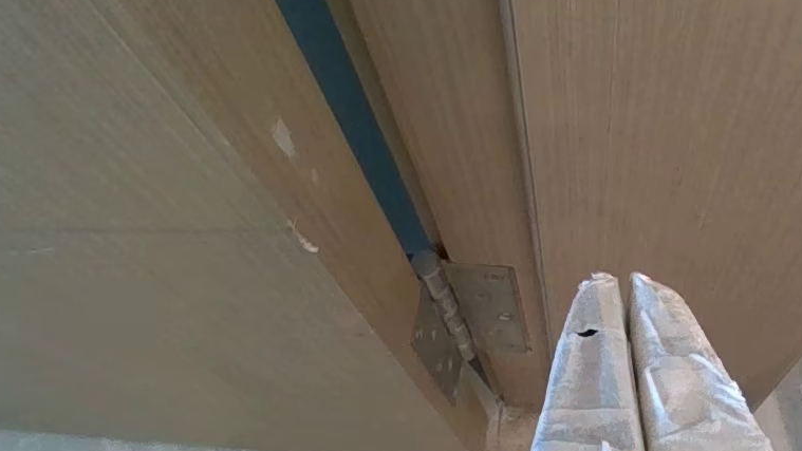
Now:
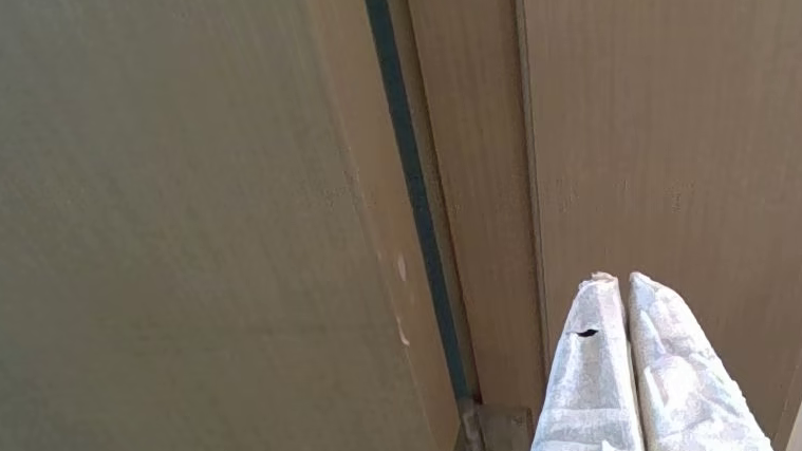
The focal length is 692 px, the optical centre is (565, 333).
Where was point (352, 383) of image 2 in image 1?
[249, 287]
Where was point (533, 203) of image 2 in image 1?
[502, 13]
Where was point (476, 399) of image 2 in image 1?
[439, 254]
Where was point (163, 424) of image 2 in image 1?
[12, 314]
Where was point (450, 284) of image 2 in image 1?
[381, 129]
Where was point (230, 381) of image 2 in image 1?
[75, 280]
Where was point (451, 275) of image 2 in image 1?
[380, 115]
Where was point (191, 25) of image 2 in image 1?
out of view
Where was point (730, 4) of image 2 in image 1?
out of view
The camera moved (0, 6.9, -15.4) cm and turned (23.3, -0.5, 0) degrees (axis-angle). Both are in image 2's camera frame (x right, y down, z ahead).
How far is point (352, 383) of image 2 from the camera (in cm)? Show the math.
In image 1: (249, 287)
Lens distortion: small
With the camera's turn undone = (249, 287) rotated by (-23.3, 0.5, 0) degrees = (238, 578)
Shift in y = 578 − 383 = 195 px
Pixels from centre = 578 − 333 = 245 px
Depth = (focal length × move down − pixels from centre × move ahead) ÷ shift = (692 × 6.9 − 245 × (-15.4)) ÷ 195 = (4774.8 − (-3773)) ÷ 195 = 8547.8 ÷ 195 = 43.8 cm
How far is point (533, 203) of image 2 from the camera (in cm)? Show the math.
In image 1: (502, 13)
Lens distortion: small
With the camera's turn undone = (502, 13) rotated by (-23.3, 0.5, 0) degrees = (514, 315)
Shift in y = 315 − 203 = 112 px
Pixels from centre = 315 − 333 = -18 px
Depth = (focal length × move down − pixels from centre × move ahead) ÷ shift = (692 × 6.9 − (-18) × (-15.4)) ÷ 112 = (4774.8 − 277.2) ÷ 112 = 4497.6 ÷ 112 = 40.2 cm
